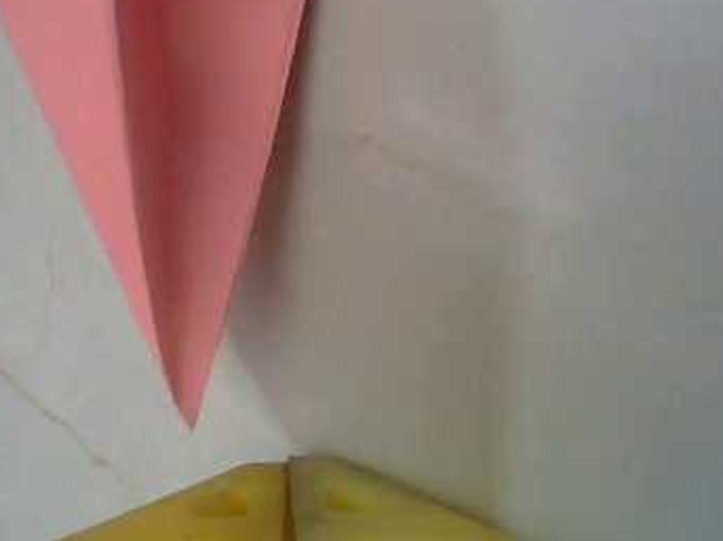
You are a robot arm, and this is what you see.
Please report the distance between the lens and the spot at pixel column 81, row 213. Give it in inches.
4 inches.
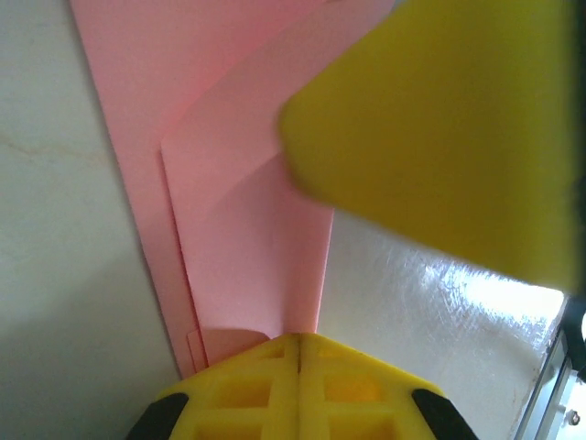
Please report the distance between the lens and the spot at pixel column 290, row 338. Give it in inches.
3 inches.
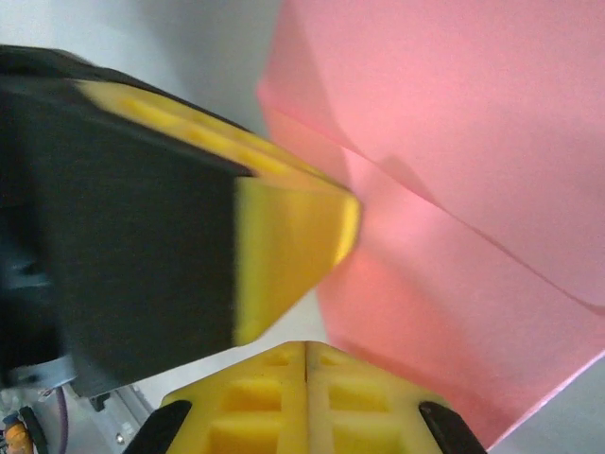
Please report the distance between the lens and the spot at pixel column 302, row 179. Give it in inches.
3 inches.
